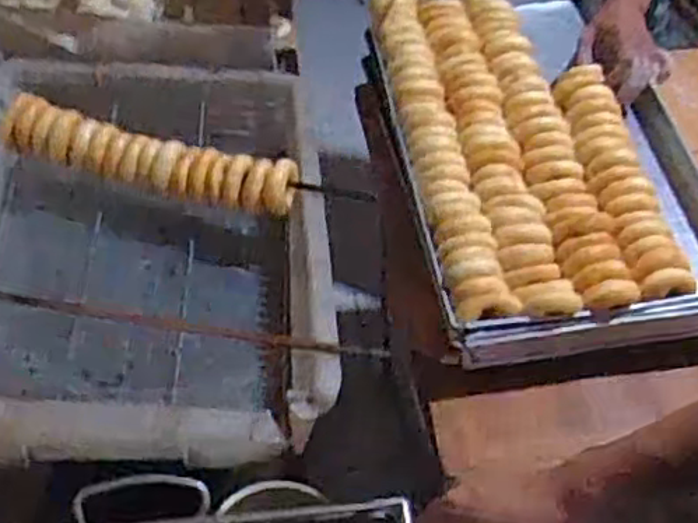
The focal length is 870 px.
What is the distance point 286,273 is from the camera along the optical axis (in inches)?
47.71

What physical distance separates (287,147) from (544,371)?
623 millimetres

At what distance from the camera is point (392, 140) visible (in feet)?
3.85

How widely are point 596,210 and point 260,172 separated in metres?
0.43

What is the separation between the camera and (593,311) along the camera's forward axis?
1003 mm

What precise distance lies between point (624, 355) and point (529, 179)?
0.836 feet

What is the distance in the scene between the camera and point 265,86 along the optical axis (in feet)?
4.43

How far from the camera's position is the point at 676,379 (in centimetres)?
105.1

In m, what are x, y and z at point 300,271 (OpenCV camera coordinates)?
(-0.068, 0.015, 1.207)

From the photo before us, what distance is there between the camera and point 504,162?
114.7 centimetres

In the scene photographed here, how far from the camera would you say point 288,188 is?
1.16m

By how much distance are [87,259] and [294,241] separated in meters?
0.29

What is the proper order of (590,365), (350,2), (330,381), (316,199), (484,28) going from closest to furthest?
1. (330,381)
2. (590,365)
3. (316,199)
4. (484,28)
5. (350,2)

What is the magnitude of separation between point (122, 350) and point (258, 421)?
0.25 metres

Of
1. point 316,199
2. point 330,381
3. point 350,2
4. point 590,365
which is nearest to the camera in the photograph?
point 330,381

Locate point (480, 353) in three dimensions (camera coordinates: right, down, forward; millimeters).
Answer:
(154, 107, 1013)

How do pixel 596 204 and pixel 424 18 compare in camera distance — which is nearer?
pixel 596 204

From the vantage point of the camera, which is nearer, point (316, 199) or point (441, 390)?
point (441, 390)

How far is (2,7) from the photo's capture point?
4.397ft

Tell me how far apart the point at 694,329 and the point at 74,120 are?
85.7 cm

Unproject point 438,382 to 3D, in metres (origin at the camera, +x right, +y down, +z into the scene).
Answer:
(0.108, 0.146, 1.043)

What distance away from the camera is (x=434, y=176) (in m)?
1.13
